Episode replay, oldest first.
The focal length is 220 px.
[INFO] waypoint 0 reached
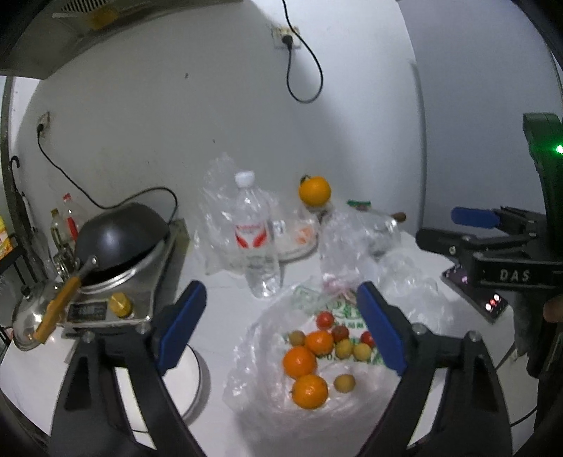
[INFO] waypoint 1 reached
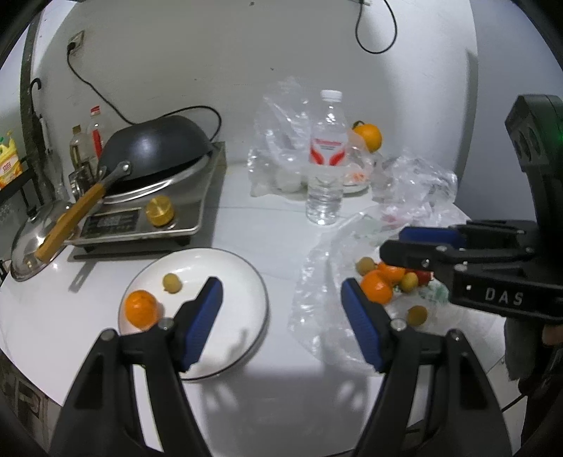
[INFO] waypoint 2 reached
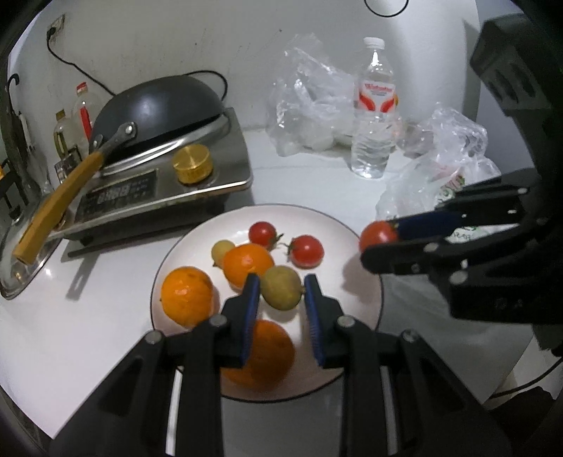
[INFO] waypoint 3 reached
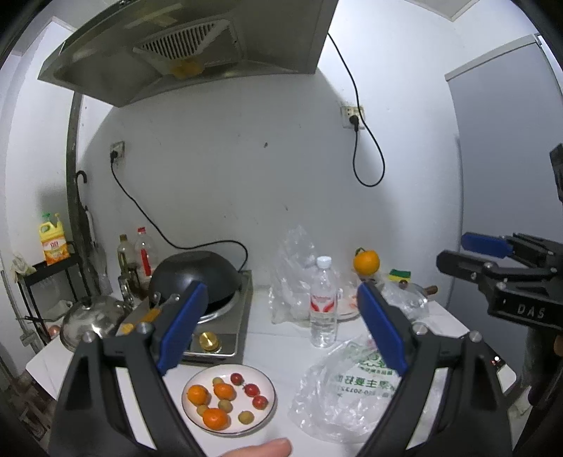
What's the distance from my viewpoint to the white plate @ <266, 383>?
33.4 centimetres.

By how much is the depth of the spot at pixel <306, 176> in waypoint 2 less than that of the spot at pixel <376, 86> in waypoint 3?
34.7 centimetres.

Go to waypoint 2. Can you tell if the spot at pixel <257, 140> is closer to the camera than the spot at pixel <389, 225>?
No.

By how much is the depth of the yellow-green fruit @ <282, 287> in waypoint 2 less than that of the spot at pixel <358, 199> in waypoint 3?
65.2 centimetres.

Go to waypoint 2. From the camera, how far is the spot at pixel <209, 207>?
25.1 centimetres.

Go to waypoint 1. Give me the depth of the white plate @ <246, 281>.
24.8 centimetres.

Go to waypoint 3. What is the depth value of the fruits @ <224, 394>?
29.2 centimetres.

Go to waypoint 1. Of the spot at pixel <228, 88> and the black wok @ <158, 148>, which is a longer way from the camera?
The spot at pixel <228, 88>.

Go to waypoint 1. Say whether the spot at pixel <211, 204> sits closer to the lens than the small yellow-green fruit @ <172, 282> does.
No.

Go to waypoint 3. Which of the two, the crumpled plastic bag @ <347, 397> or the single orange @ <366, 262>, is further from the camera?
The single orange.

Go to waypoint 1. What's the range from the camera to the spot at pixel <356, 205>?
43.6 centimetres.

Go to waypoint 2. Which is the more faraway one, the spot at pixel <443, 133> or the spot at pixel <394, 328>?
The spot at pixel <443, 133>.

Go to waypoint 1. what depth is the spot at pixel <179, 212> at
27.7 centimetres.

